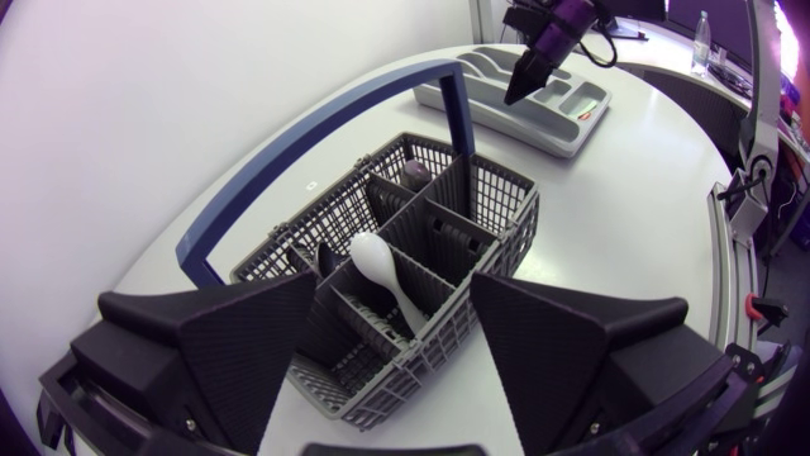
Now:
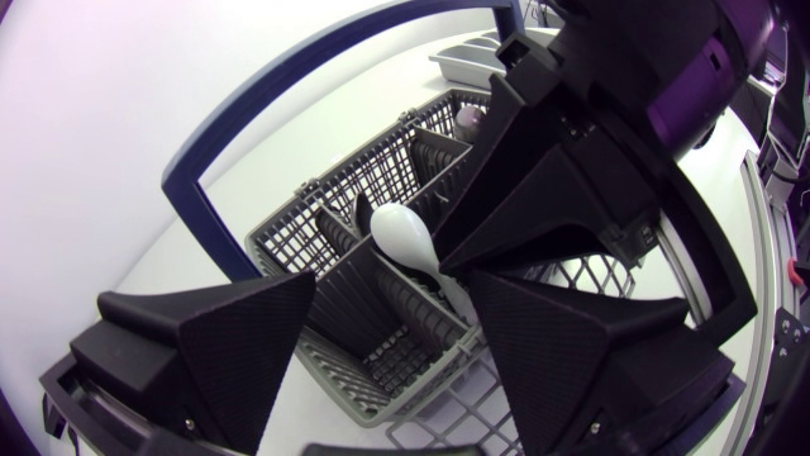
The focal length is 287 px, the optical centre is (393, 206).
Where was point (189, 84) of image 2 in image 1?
[169, 104]
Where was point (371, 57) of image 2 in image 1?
[347, 73]
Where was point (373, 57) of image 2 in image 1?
[350, 73]
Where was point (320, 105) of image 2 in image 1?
hidden
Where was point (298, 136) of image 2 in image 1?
hidden
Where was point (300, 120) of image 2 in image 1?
hidden
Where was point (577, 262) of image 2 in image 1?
hidden
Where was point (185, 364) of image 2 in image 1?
on the gripper
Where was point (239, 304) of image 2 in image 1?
on the gripper
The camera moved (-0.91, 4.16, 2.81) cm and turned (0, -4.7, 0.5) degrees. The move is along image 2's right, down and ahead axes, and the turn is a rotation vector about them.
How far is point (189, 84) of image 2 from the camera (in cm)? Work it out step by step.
Match in image 1: (169, 104)
Lens distortion: too large to triangulate
Depth by eye: about 42.9 cm
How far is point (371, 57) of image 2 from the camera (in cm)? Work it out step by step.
Match in image 1: (347, 73)
Lens distortion: too large to triangulate
Depth by eye: about 73.7 cm
